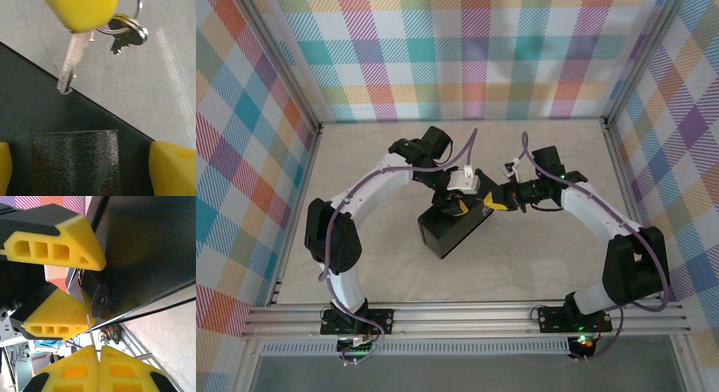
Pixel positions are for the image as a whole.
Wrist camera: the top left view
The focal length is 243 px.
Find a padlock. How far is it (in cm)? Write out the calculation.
Position in the image: (76, 167)
Opposite edges: (32, 170), (119, 170)
Apparent span = 119 - 32 = 87 px
Physical span ≈ 3.1 cm
Depth = focal length · physical span / apparent span = 243 · 3.1 / 87 = 8.7 cm
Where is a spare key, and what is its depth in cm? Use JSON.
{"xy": [127, 29], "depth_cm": 9.2}
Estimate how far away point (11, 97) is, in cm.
10.4
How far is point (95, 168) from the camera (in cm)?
8.7
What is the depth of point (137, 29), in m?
0.090
